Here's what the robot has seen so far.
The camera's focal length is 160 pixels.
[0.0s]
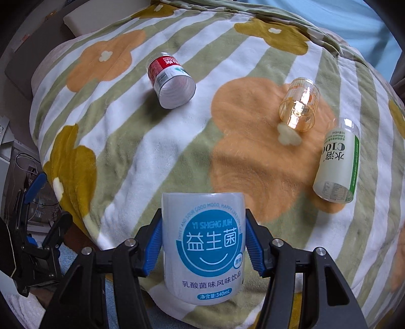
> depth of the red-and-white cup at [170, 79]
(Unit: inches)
about 8 inches
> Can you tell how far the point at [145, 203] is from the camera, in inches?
about 8 inches
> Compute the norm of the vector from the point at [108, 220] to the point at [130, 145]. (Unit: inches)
about 5 inches
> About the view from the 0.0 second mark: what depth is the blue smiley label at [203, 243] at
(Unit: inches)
about 3 inches
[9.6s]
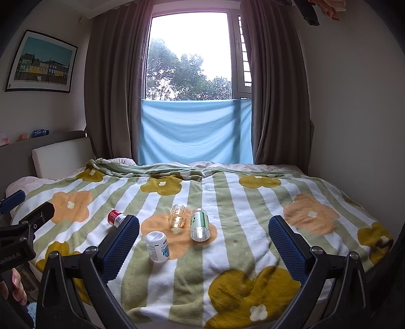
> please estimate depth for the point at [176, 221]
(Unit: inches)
about 22 inches
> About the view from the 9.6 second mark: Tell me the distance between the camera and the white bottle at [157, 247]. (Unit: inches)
about 14 inches
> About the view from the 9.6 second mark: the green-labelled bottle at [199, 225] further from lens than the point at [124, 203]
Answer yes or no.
no
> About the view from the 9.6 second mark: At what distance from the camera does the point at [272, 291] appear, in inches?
about 10 inches
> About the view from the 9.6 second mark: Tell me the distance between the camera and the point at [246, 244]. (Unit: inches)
about 17 inches
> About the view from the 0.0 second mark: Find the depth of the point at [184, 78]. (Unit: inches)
about 8 inches
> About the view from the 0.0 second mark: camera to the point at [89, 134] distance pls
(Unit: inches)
about 10 inches
